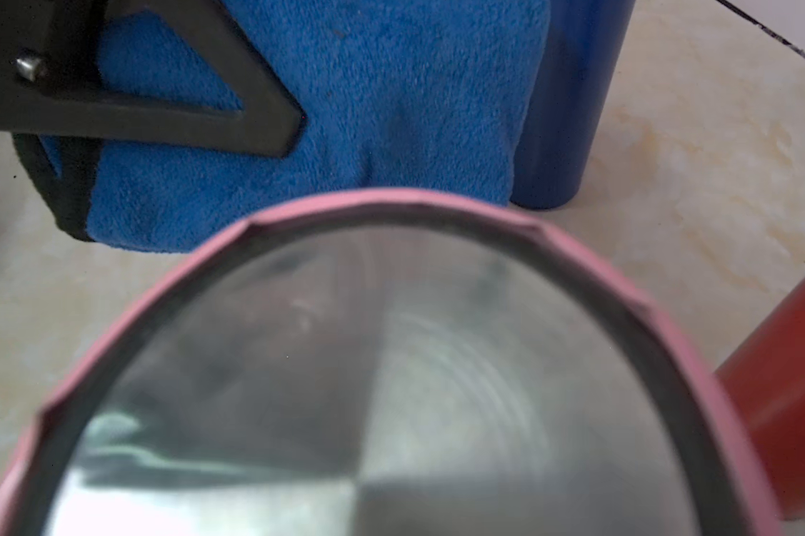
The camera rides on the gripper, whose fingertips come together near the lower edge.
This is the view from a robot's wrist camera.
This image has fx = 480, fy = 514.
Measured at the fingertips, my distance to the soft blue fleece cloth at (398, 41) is 114 mm.
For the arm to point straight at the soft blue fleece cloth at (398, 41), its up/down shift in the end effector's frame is 75 mm up.
